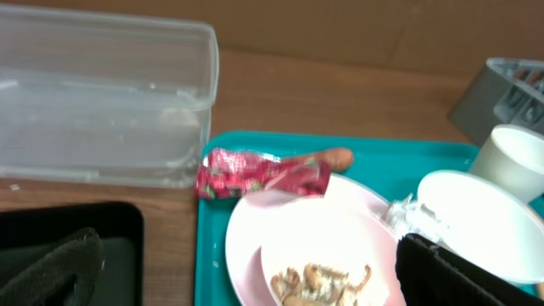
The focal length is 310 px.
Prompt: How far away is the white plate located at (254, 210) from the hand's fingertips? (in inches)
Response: 8.3 inches.

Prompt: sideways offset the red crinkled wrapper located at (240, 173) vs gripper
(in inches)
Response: Left by 0.4 inches.

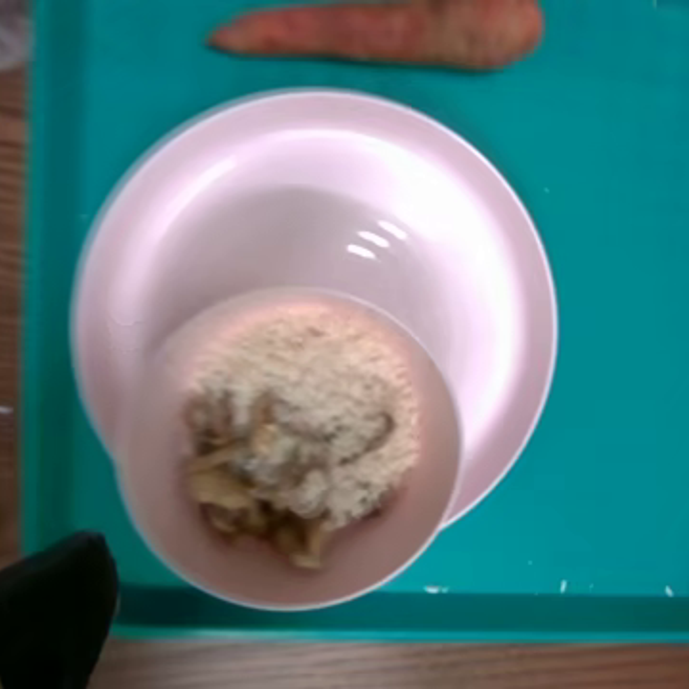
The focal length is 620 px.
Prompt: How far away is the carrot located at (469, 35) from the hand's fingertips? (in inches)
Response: 7.8 inches.

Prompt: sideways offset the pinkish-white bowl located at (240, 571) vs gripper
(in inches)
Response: Left by 2.5 inches.

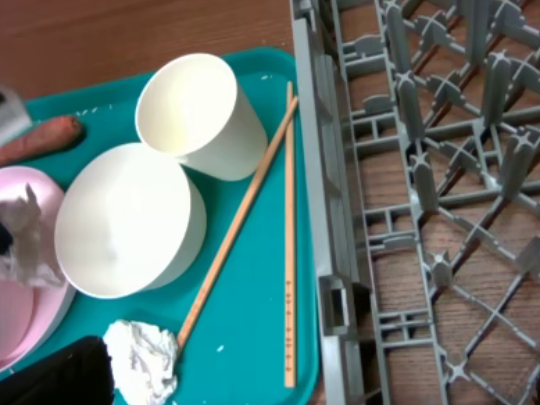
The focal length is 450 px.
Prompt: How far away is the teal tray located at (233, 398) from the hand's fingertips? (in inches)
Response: 10.2 inches.

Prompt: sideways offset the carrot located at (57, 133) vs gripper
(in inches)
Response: Left by 9.8 inches.

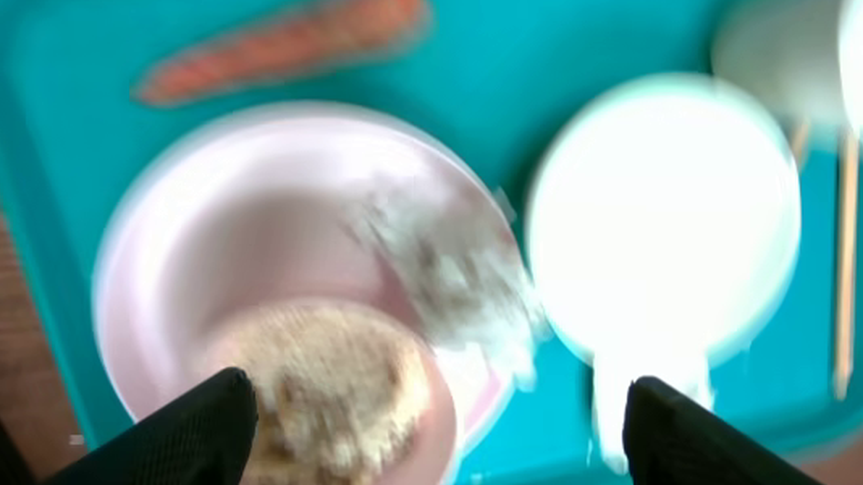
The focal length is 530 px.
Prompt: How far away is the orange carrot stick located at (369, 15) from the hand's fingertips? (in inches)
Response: 6.0 inches.

